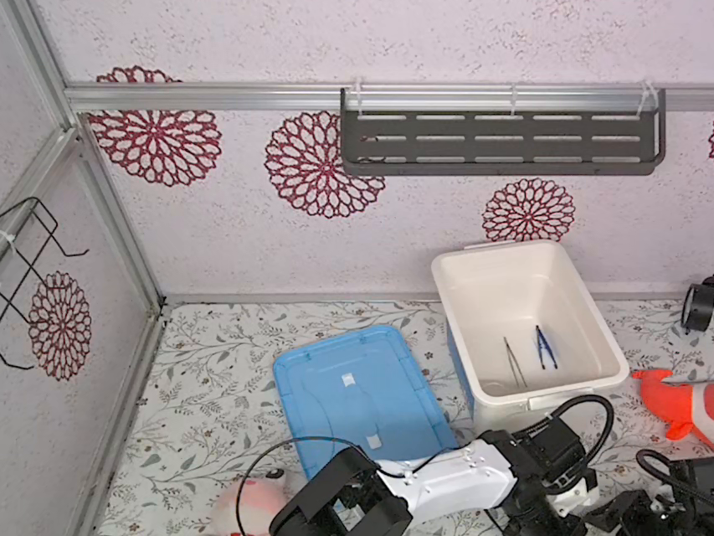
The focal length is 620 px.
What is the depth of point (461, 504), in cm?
65.1
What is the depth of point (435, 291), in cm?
102.1
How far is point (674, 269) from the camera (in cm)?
126.0
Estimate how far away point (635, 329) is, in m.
1.197
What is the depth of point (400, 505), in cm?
54.6
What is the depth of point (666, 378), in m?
1.122
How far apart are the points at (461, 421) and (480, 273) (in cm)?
27.0
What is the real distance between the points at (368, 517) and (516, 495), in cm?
22.7
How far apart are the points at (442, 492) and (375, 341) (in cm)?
60.1
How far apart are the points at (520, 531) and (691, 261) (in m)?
0.721
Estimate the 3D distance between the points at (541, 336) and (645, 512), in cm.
42.9
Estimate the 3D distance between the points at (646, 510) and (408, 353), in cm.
50.3
